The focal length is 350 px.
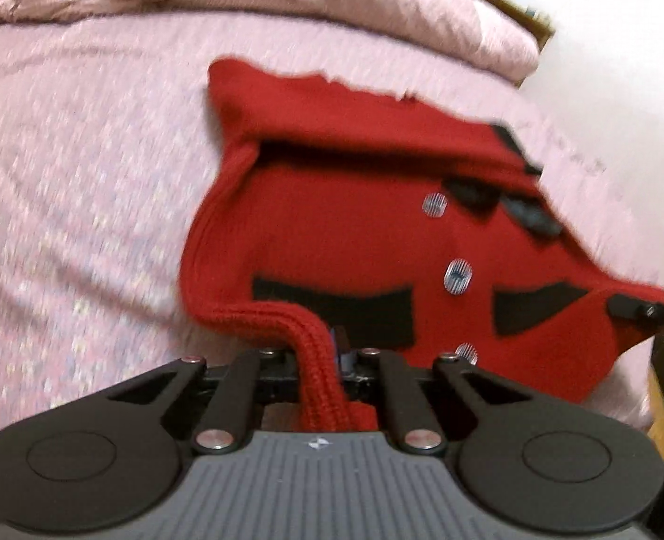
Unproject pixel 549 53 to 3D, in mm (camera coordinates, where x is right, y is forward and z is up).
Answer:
(1391, 1576, 1329)

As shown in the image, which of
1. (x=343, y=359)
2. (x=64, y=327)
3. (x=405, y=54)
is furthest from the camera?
(x=405, y=54)

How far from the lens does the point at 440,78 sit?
0.617m

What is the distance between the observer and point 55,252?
0.166 metres

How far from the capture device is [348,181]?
11.22 inches

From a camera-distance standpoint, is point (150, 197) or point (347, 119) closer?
point (150, 197)

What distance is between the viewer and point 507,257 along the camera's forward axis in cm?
30.8

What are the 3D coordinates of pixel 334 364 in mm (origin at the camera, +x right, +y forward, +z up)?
(1, 102, -28)

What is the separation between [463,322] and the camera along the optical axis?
10.41 inches

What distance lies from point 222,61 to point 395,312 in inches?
11.65

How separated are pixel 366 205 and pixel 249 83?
15.8 centimetres

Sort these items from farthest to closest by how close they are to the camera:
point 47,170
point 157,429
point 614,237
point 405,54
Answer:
point 405,54
point 614,237
point 47,170
point 157,429

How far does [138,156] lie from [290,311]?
0.209m

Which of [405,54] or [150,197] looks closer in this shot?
[150,197]

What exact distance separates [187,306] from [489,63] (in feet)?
3.332

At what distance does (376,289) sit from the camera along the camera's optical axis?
9.56 inches

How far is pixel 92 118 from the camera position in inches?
9.79

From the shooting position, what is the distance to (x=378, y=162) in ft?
1.021

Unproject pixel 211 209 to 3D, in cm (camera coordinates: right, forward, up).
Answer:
(-7.3, 20.2, 3.6)

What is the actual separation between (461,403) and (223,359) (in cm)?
14.5

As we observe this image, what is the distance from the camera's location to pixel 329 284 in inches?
9.06

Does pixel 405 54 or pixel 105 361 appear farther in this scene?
pixel 405 54

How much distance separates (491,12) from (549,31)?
128.1cm
